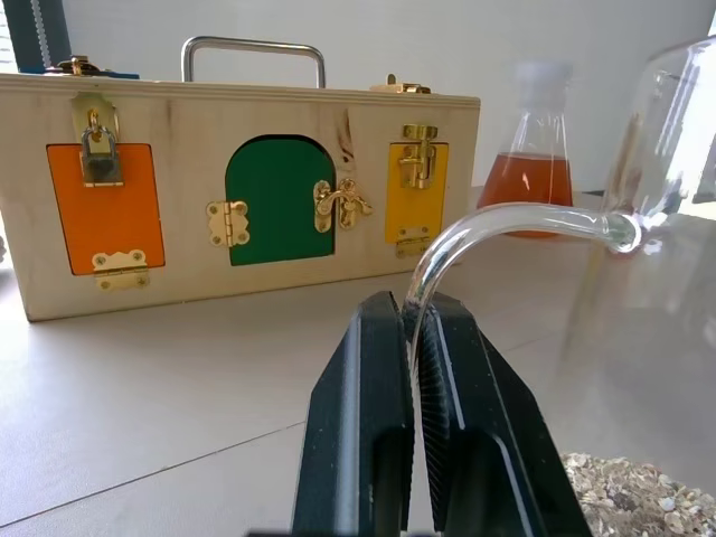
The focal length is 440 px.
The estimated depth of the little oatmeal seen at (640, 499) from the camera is 5.5 inches.
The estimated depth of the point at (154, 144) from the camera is 9.2 inches.
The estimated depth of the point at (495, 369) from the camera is 2.7 inches.
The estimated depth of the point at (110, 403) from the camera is 7.3 inches.
